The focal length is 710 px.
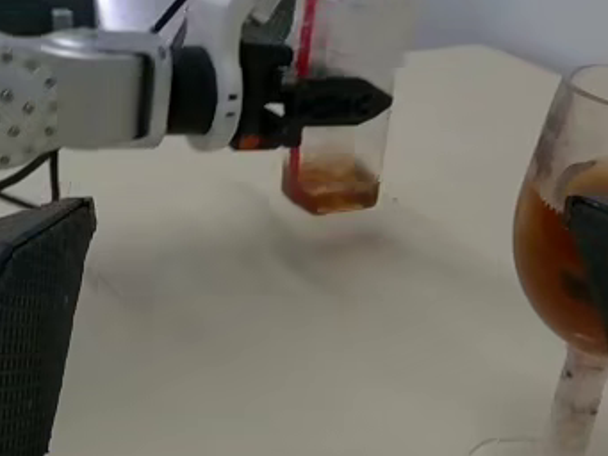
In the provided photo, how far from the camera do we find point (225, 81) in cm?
33.4

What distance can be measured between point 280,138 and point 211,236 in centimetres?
8.1

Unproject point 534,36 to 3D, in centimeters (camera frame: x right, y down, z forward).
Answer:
(26.5, -22.1, 80.4)

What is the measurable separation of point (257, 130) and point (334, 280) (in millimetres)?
92

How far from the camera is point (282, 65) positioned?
362mm

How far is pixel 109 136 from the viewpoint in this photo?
32.4cm

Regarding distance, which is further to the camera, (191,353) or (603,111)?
(191,353)

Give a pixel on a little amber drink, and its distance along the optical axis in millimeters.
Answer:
(328, 191), 417 millimeters

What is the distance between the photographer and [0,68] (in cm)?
27.6

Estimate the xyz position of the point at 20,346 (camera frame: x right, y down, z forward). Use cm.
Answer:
(-3.0, 1.3, 7.5)

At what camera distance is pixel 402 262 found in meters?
0.41

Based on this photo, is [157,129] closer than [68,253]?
No

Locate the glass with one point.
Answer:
[560, 271]

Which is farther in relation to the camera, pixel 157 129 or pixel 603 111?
pixel 157 129

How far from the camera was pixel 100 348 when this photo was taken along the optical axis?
12.76 inches

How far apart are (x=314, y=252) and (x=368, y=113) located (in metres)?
0.09

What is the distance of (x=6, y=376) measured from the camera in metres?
0.07

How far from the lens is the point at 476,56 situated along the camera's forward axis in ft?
2.66

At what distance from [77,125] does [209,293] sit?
113mm
